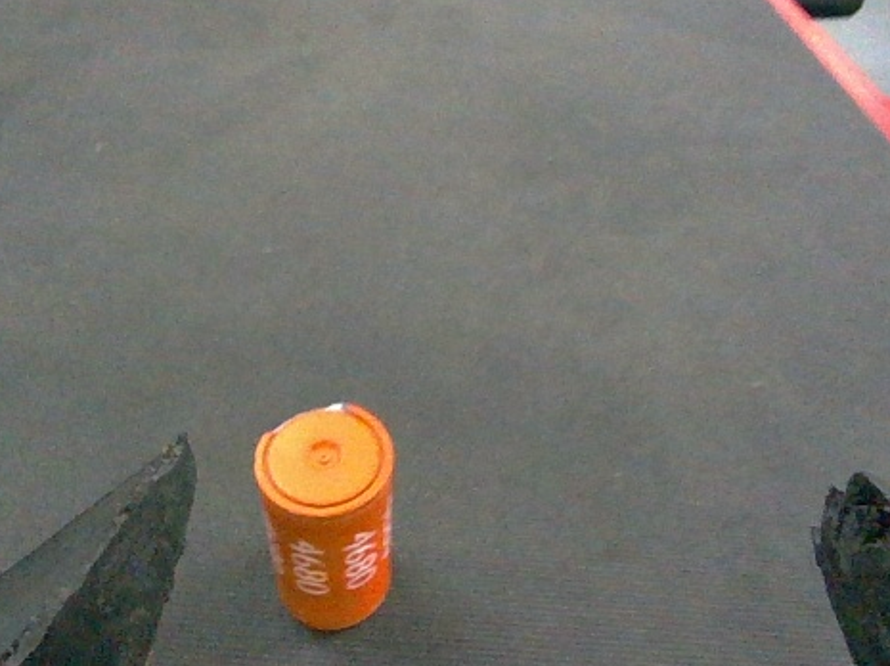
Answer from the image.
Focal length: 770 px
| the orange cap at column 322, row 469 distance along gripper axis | 0.11 m. |
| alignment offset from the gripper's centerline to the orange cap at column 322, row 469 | Left: 0.04 m, then down: 0.10 m. |
